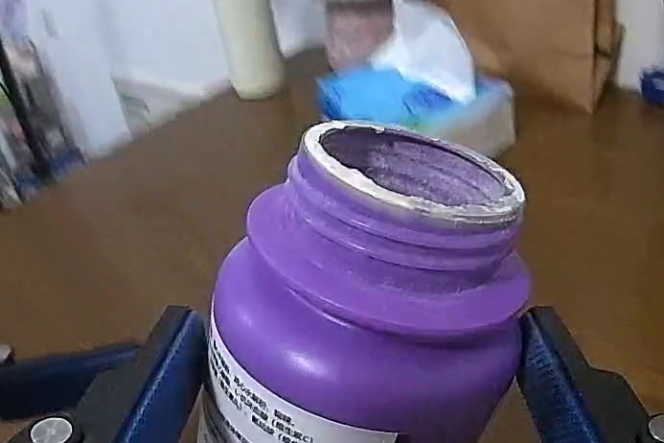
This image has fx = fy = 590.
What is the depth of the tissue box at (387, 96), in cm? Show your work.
Actual size: about 16.9 cm
Edges: (317, 82), (514, 122)
Apparent size = sqrt((514 - 317)^2 + (122 - 82)^2) = 201 px
Distance = focal length * actual size / apparent size = 590 * 16.9 / 201 = 49.6 cm
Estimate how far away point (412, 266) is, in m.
0.09
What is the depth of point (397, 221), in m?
0.09
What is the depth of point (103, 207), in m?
0.49
